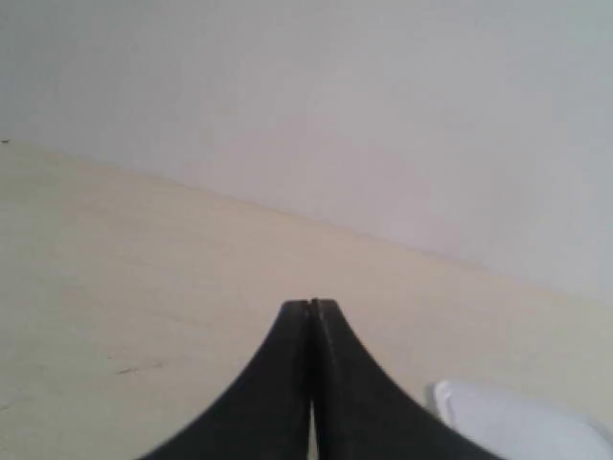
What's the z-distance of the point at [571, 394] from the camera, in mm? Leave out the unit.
548
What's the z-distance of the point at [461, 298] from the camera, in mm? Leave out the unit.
668
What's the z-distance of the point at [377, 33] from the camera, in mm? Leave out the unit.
597
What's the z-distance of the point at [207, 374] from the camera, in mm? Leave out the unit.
388
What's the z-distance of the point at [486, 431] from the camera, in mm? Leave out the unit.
444
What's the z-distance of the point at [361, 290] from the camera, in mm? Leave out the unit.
593
